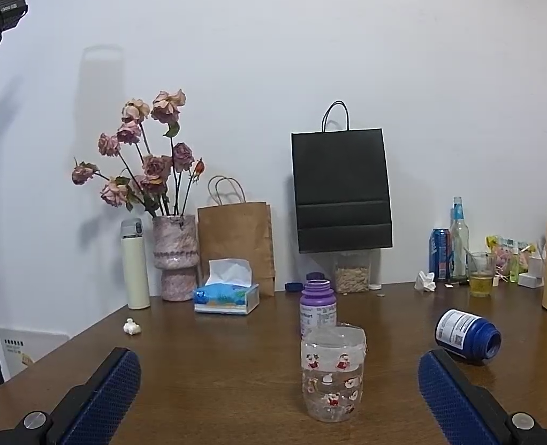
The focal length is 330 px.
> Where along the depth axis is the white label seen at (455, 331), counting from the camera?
Estimated at 38.9 cm.
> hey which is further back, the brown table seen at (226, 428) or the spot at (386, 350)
The spot at (386, 350) lies farther out.
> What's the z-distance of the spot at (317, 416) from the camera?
The camera is 29.1 cm from the spot at (317, 416).
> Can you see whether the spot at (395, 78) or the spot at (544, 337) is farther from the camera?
The spot at (395, 78) lies farther out.
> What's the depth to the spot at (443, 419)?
Looks like 7.8 cm.
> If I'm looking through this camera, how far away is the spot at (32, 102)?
95.3 cm from the camera.
